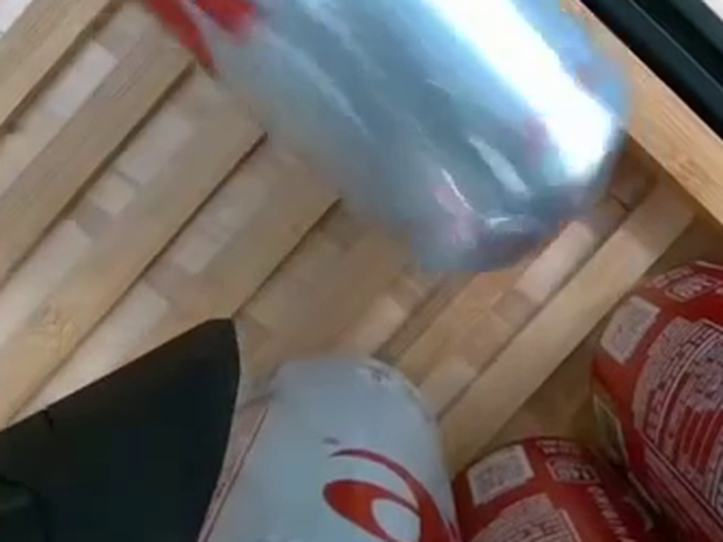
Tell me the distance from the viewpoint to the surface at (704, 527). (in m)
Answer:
Measured from the camera, the surface at (704, 527) is 0.126 m away.
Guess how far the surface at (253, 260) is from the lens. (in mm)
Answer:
From where the picture was taken, the surface at (253, 260) is about 201 mm away.
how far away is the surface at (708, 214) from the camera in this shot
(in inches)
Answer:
The camera is separated from the surface at (708, 214) by 7.2 in.
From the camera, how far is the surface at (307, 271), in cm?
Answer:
Along the camera's viewing axis, the surface at (307, 271) is 20.1 cm out.
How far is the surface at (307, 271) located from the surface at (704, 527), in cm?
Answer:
In the real scene, the surface at (307, 271) and the surface at (704, 527) are separated by 11.9 cm, point to point.
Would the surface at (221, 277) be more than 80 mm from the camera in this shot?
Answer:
Yep.
